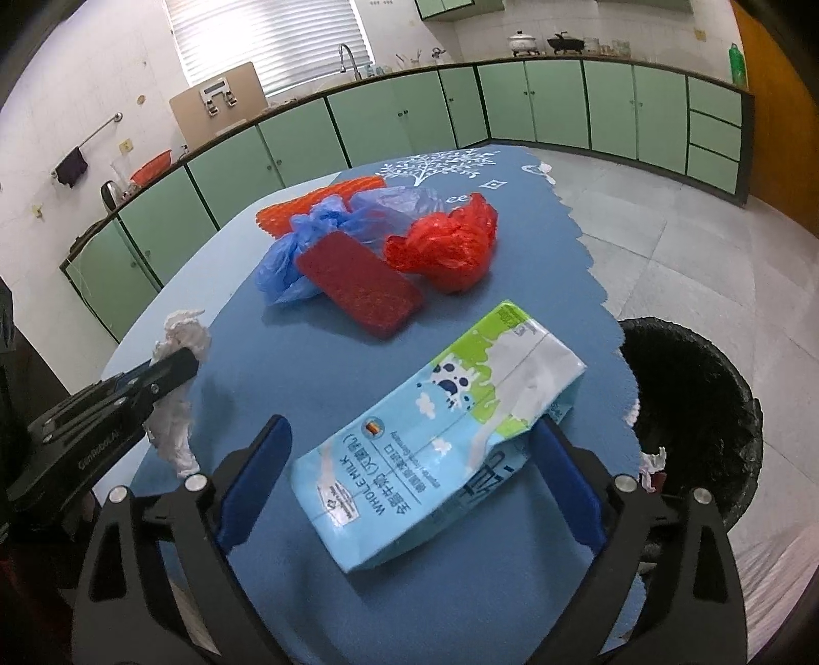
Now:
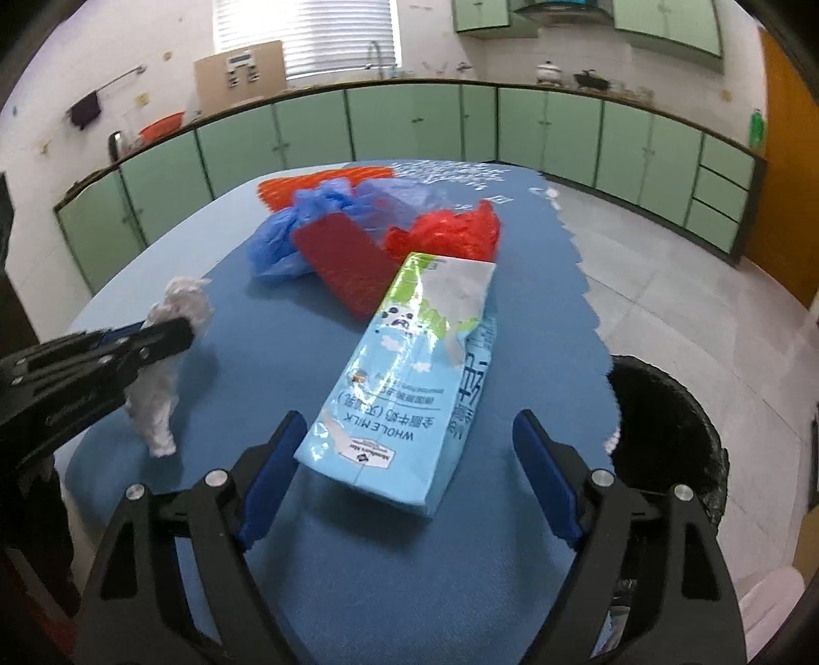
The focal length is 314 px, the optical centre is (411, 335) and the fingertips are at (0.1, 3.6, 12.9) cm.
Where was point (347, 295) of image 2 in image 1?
[356, 310]
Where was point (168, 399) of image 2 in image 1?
[185, 423]
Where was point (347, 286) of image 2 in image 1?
[355, 302]
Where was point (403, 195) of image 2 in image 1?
[394, 203]
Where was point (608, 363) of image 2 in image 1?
[621, 336]
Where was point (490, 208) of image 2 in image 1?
[483, 200]
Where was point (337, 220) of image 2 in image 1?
[336, 239]
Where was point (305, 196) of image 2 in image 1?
[301, 221]
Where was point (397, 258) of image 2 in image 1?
[398, 267]
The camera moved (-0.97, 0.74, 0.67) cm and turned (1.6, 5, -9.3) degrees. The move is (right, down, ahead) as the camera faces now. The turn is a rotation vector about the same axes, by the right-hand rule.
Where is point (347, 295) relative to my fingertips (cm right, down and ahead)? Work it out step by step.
Match in image 1: (356, 310)
Lens distortion: small
Corrected for the turn = (356, 310) rotated by (-1.6, -5, 9.3) degrees = (332, 307)
Shift in x = 332 − 347 = -15 px
Pixels from centre = 332 − 411 = -79 px
Depth = (focal length × move right − pixels from centre × move ahead) ÷ shift = (314 × (-0.97) − (-79) × 0.67) ÷ (-15) = (-304.58 − (-52.93)) ÷ (-15) = -251.65 ÷ (-15) = 16.8 cm
Right of the camera = (x − centre x) × depth ÷ focal length = (347 − 411) × 16.8 ÷ 314 = -3.4 cm
Down from the camera = (y − centre y) × depth ÷ focal length = (295 − 335) × 16.8 ÷ 314 = -2.1 cm
Offset = (right, down, depth) − fingertips = (-3.4, -2.1, 16.8) − (0.1, 3.6, 12.9) = (-3.5, -5.7, 3.9) cm
If I closed now, would that point be between the fingertips? no
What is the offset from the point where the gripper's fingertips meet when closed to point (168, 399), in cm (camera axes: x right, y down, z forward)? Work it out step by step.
Match in image 1: (185, 423)
Lens distortion: too large to triangulate
Estimated depth ≈ 12.7 cm
Right of the camera ≈ -12.9 cm
Down from the camera ≈ 3.4 cm
Offset = (right, down, depth) − fingertips = (-12.9, 3.4, 12.7) − (0.1, 3.6, 12.9) = (-13.0, -0.2, -0.2) cm
If I closed now, would that point be between the fingertips? no
